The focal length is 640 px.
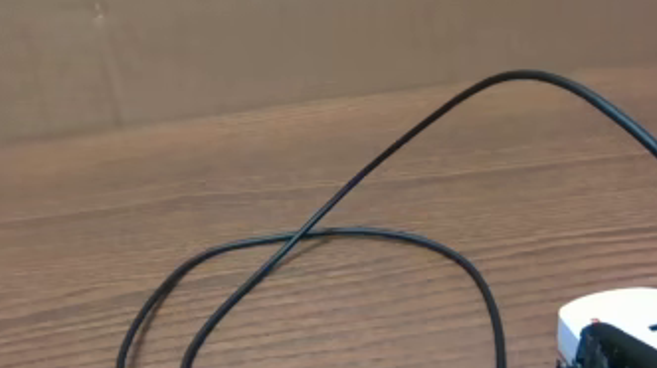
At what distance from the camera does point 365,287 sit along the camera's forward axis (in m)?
0.39

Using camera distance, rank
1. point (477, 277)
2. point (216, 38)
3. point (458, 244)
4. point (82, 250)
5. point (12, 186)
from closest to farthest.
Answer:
point (477, 277) < point (458, 244) < point (82, 250) < point (12, 186) < point (216, 38)

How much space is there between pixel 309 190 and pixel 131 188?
151 mm

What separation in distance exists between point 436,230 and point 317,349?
0.12 meters

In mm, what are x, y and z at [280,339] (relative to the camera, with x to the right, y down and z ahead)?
(-28, 85, 365)

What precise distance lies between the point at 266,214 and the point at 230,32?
0.708 feet

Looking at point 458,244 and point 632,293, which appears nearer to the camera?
point 632,293

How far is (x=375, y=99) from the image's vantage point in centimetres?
61.9

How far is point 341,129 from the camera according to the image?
0.57 m

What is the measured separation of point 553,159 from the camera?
495 millimetres

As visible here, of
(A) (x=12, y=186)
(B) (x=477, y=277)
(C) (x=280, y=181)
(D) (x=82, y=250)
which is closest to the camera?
(B) (x=477, y=277)

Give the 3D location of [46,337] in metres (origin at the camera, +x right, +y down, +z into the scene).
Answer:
(-0.170, 0.092, 0.381)

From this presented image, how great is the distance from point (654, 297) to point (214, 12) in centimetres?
42.6

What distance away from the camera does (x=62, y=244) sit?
1.523ft

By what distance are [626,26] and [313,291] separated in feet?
1.39

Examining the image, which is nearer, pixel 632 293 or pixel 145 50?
pixel 632 293

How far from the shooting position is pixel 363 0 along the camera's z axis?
1.944 ft

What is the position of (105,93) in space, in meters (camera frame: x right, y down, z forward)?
(-0.223, -0.090, 0.620)

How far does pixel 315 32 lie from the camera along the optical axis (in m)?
0.60

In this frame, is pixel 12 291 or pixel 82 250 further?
pixel 82 250

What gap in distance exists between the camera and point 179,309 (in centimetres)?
39.3

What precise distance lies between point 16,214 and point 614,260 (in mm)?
434

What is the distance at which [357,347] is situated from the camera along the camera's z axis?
1.166ft
